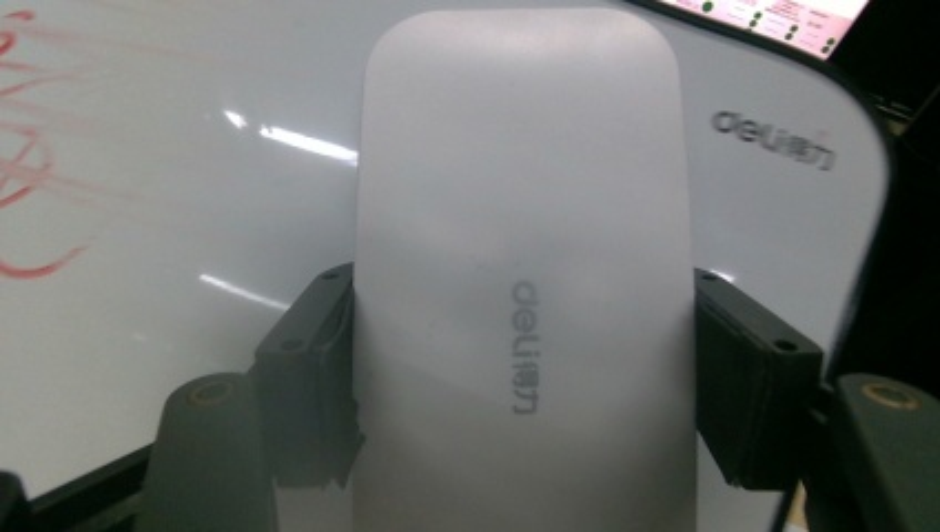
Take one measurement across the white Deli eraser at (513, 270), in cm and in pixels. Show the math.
Physical size ≈ 5.9 cm
Edge pixels: (355, 270), (690, 270)
Size in the image = 690 - 355 = 335 px
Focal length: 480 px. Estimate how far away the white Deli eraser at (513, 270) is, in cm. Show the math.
Distance from the camera = focal length × physical size / size in the image = 480 × 5.9 / 335 = 8.5 cm
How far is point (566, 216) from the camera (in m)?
0.085
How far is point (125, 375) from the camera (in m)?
0.121
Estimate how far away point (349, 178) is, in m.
0.124
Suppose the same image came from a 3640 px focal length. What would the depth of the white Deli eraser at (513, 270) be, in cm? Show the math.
Distance from the camera = focal length × physical size / size in the image = 3640 × 5.9 / 335 = 64.1 cm
